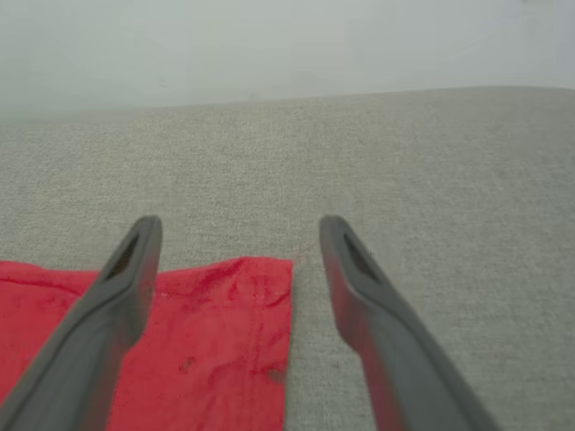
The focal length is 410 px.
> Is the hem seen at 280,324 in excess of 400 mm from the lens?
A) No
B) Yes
A)
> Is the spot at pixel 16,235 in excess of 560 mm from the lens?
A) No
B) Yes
A)
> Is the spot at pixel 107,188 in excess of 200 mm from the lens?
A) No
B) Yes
B)
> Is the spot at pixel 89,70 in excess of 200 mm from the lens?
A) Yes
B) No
A)
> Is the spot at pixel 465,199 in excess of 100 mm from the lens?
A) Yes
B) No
A)
